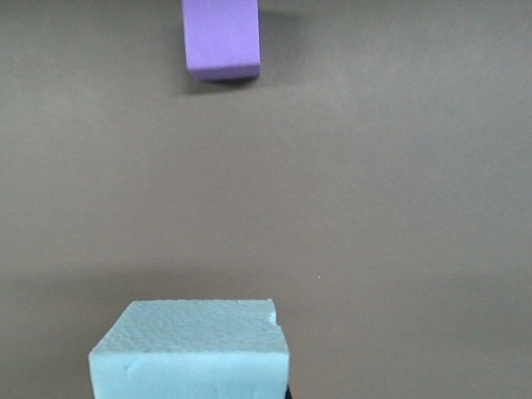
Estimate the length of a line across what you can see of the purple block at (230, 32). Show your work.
Actual size ~ 6.1 cm
Opposite edges: (184, 36), (259, 31)
Size in pixels = sqrt((259 - 184)**2 + (36 - 31)**2) = 75 px
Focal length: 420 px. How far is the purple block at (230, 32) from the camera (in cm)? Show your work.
Distance from the camera = focal length * actual size / size in pixels = 420 * 6.1 / 75 = 34.2 cm
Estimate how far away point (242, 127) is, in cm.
41.1
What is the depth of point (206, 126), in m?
0.41
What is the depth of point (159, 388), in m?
0.12
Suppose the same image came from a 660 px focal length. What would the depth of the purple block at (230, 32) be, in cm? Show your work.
Distance from the camera = focal length * actual size / size in pixels = 660 * 6.1 / 75 = 53.7 cm
